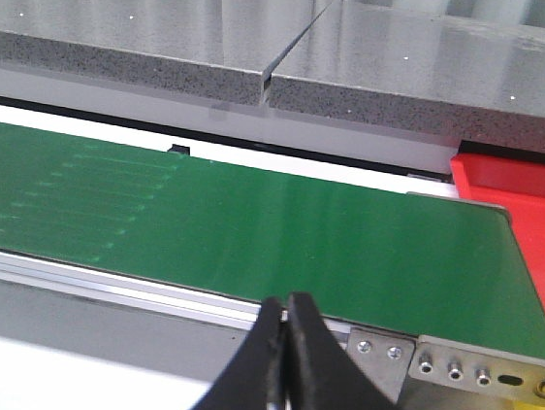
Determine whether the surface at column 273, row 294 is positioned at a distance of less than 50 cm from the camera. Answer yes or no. yes
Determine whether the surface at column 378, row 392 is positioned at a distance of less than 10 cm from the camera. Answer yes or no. yes
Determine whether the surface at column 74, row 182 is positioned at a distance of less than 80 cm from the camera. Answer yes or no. yes
